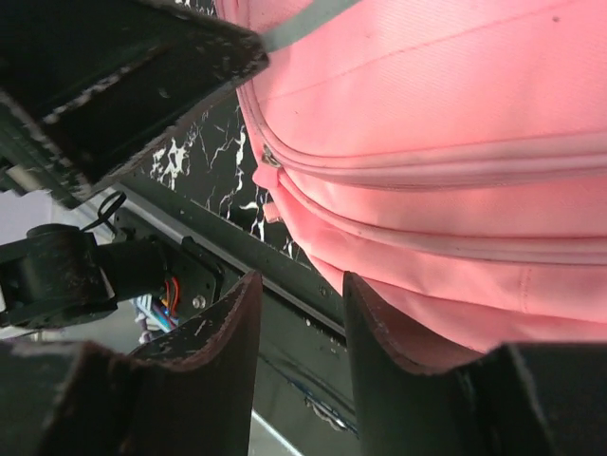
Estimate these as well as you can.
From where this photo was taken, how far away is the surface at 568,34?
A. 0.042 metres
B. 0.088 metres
B
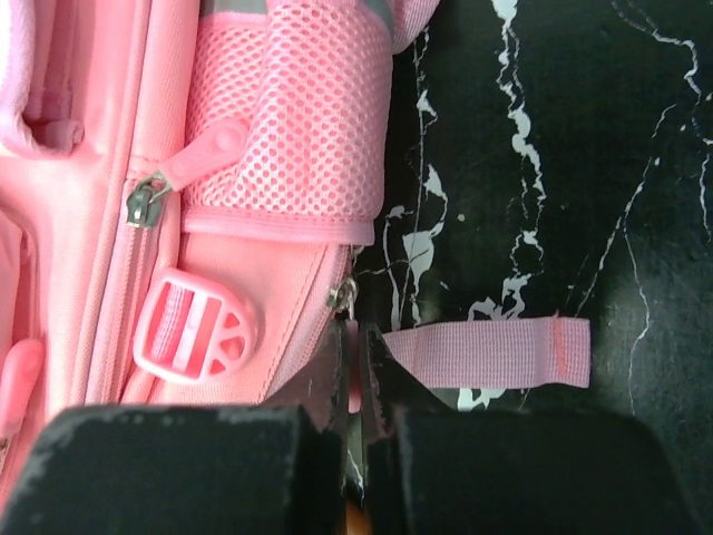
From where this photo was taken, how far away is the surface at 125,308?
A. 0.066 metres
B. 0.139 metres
B
